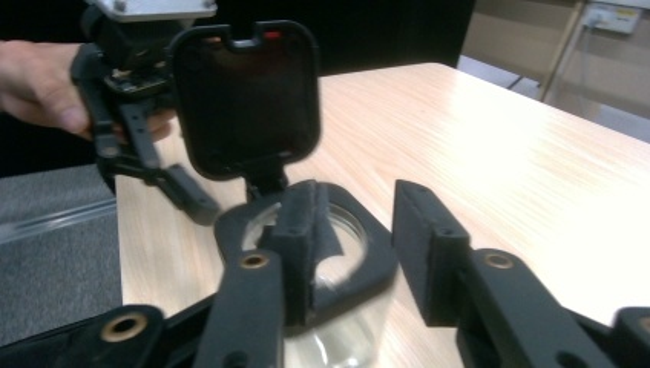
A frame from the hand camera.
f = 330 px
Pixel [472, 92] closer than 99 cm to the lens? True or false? True.
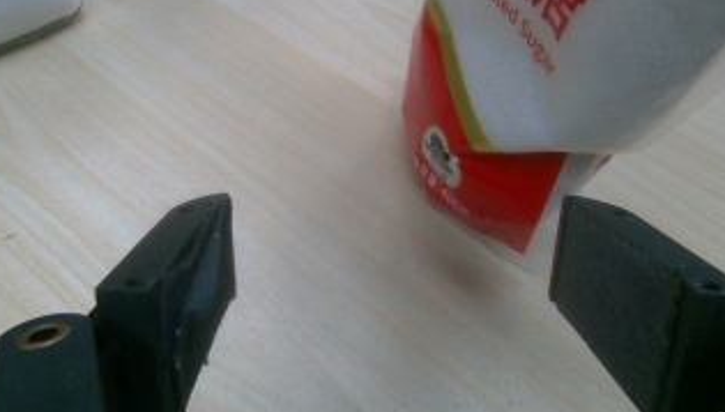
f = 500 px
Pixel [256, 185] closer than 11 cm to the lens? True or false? False.
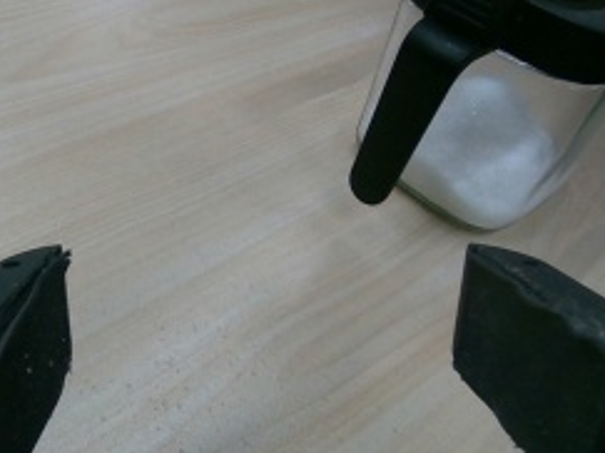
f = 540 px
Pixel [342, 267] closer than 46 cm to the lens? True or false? True.
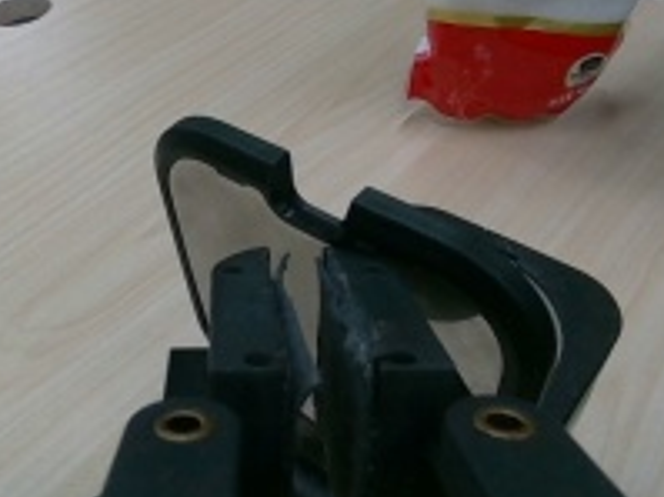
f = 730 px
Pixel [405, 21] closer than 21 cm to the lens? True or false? False.
